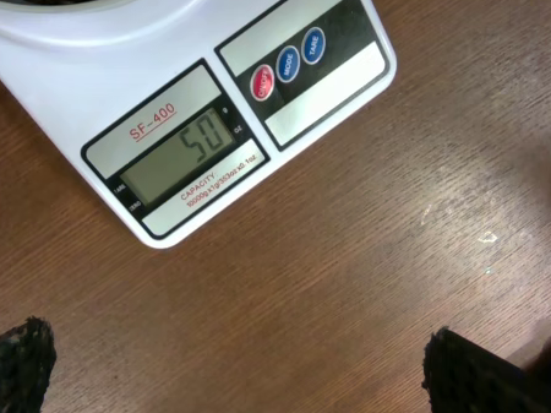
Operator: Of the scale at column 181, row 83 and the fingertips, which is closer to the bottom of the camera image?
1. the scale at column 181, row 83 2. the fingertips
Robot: 2
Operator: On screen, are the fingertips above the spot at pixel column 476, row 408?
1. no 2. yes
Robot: 2
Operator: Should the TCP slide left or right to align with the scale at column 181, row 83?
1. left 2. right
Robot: 1
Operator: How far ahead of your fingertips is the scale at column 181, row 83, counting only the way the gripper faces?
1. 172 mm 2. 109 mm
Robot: 2
